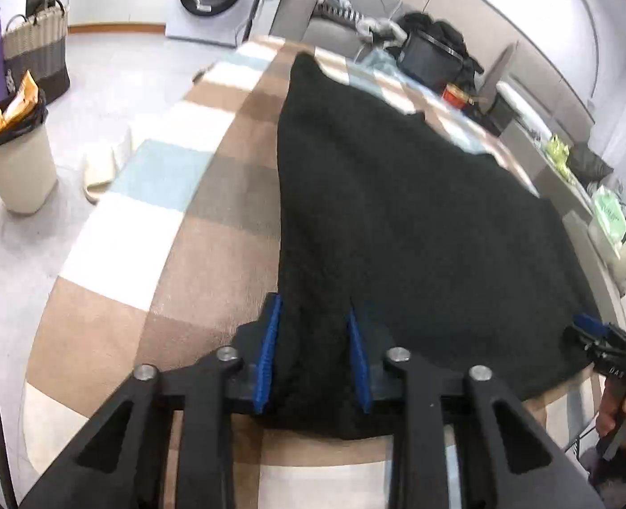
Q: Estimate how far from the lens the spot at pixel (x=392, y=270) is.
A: 6.5 inches
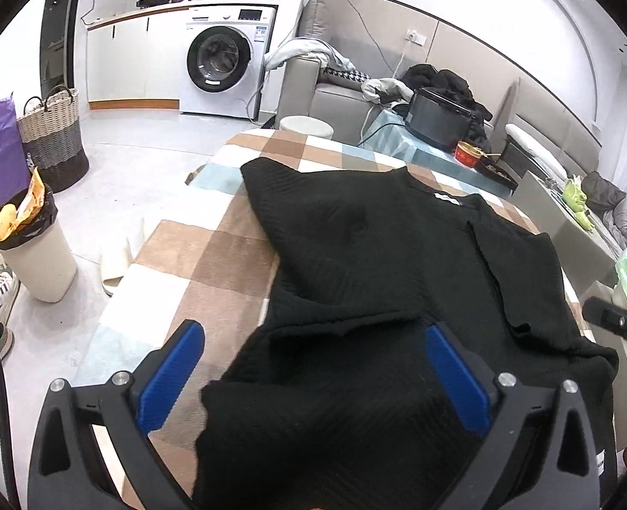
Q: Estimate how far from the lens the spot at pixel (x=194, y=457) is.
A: 4.9 inches
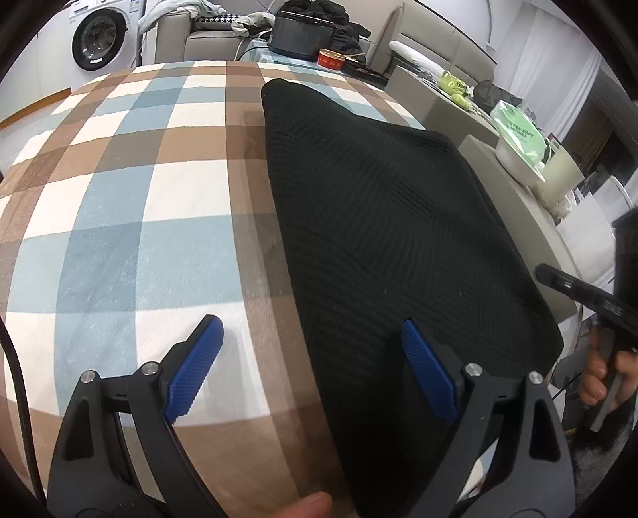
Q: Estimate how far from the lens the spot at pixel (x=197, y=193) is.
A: 6.7 inches
